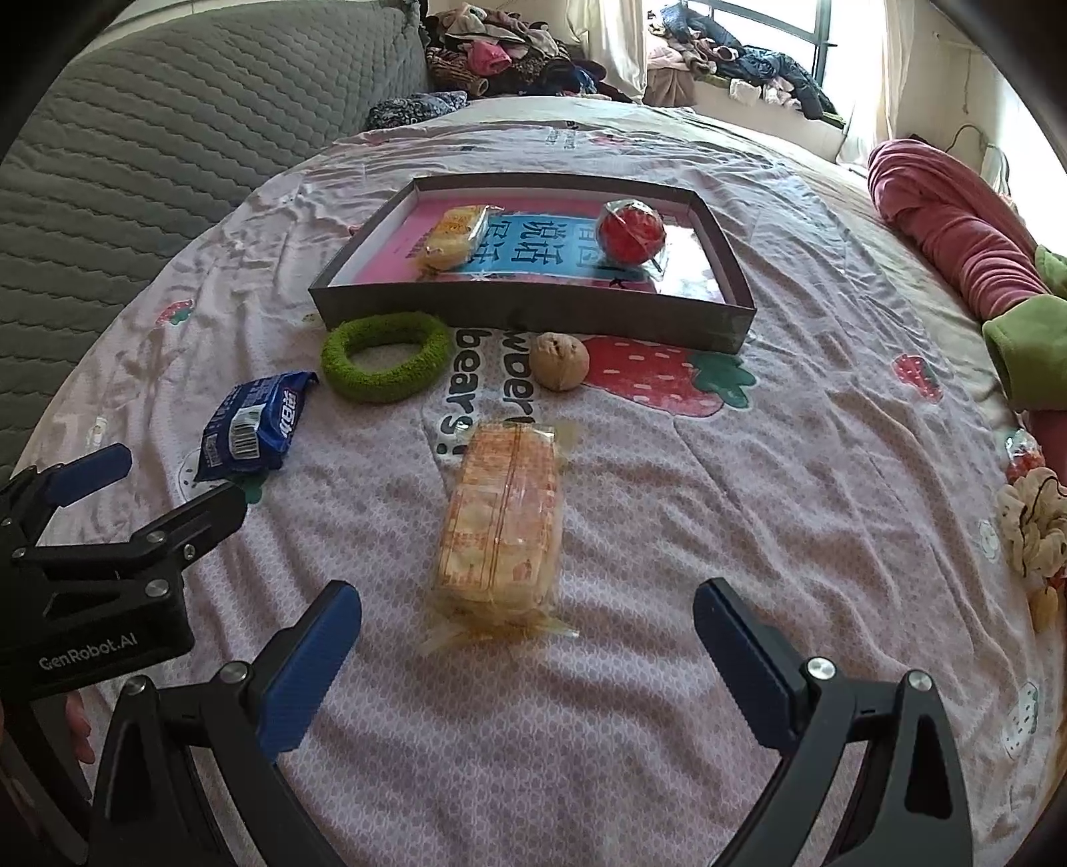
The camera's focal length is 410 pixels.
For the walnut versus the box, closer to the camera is the walnut.
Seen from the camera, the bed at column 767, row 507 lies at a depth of 16.6 cm.
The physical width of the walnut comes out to 3.2 cm.
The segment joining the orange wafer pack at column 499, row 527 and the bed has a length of 12.3 cm.
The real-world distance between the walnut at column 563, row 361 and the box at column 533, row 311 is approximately 5.7 cm.
